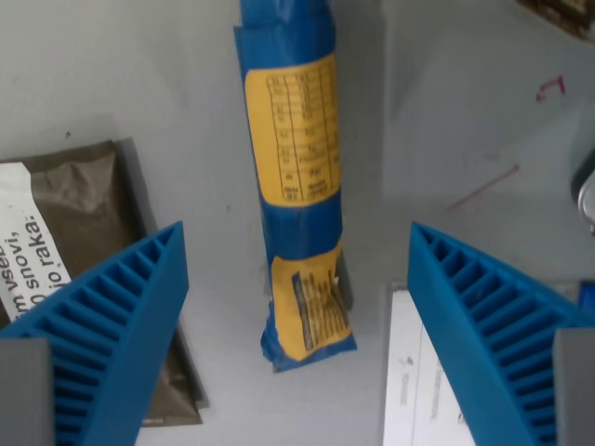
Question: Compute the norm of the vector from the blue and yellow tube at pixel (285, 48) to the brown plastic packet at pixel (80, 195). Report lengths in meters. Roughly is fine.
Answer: They're about 0.11 meters apart.

